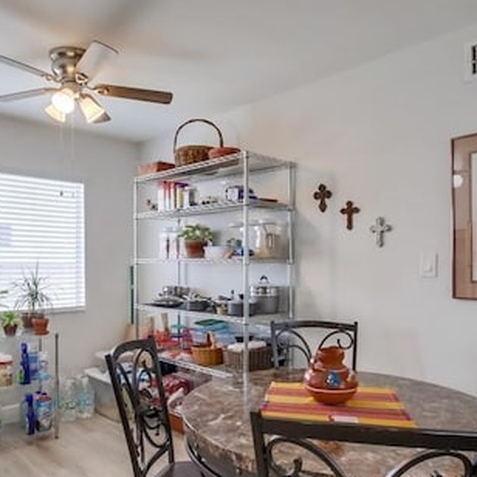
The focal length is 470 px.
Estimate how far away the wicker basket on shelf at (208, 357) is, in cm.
326.8
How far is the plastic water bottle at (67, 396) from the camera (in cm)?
400.2
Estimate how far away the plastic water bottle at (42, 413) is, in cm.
356.2
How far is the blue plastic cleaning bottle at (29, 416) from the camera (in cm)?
355.1
